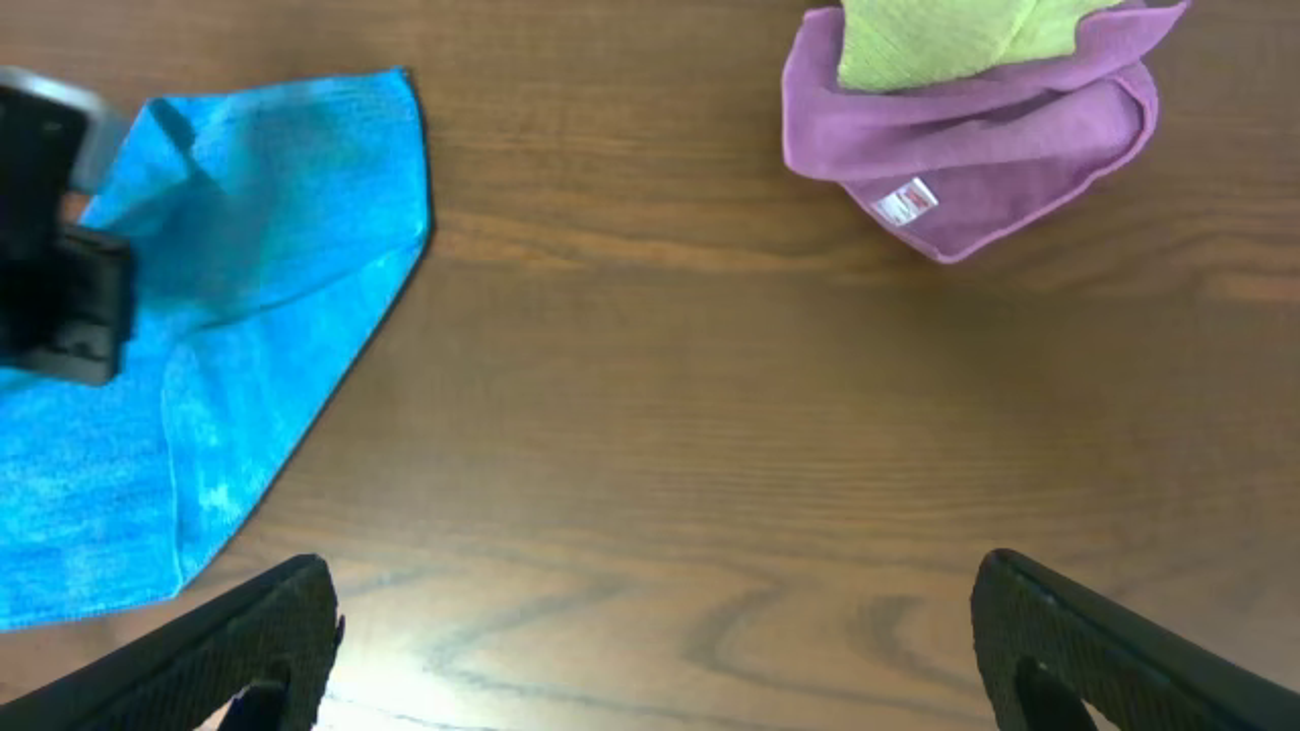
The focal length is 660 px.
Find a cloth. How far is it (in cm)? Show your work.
Position in the image: (265, 200)
Edges: (40, 622), (337, 78)
Apparent size = √((337 − 40)² + (622 − 78)²) = 620 px
True size ≈ 35.7 cm
Distance from the camera = focal length × true size ÷ apparent size = 660 × 35.7 ÷ 620 = 38.0 cm
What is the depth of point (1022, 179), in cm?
39.1
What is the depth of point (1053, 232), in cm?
40.3
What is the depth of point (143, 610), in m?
0.360
